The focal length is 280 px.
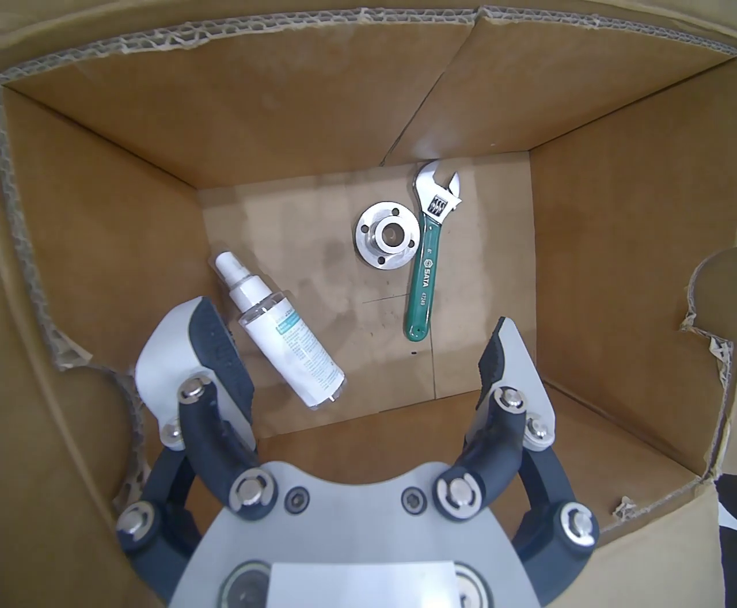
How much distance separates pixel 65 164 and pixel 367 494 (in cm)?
15.4

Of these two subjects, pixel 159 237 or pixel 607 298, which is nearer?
pixel 159 237

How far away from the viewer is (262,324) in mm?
183

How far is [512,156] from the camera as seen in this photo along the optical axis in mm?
238

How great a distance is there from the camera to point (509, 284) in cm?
26.1

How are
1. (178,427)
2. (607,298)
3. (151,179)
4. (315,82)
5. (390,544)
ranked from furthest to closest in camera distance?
(607,298)
(151,179)
(315,82)
(178,427)
(390,544)

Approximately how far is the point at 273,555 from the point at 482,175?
27.9 centimetres

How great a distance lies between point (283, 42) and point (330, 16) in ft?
0.056

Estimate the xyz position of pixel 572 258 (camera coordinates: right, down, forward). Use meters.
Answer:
(0.178, -0.042, 0.222)

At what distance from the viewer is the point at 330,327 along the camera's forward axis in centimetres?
24.7

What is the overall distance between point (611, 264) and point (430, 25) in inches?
8.00

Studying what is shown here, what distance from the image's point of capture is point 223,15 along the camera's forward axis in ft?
0.245

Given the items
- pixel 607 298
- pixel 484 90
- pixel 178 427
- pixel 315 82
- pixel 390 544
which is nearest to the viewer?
pixel 390 544

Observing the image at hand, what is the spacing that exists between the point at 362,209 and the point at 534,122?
13.4cm

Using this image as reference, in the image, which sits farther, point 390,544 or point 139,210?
point 139,210

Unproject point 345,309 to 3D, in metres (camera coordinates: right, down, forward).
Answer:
(-0.012, 0.001, 0.246)

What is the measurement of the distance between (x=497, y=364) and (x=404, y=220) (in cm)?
15.5

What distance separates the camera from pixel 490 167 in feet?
0.779

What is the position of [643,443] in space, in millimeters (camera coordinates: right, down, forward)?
(200, 95, 176)

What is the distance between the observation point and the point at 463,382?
0.274 metres

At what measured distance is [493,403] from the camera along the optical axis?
83 millimetres

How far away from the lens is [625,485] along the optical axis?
0.152 metres

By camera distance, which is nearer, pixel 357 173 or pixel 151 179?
pixel 151 179
